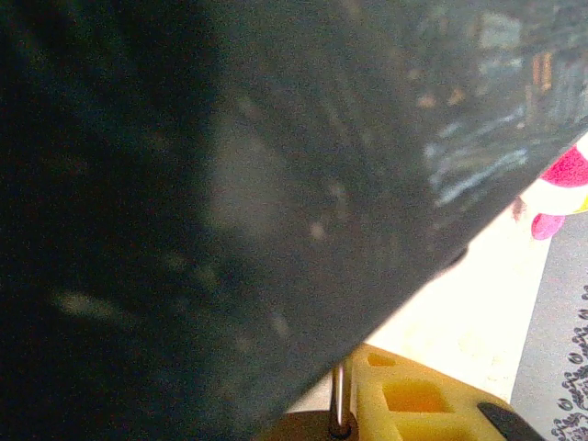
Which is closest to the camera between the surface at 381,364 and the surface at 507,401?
the surface at 381,364

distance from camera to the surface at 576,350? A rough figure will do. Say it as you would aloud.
eighteen inches

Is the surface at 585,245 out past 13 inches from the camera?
yes

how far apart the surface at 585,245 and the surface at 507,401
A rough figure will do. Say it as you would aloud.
ten inches

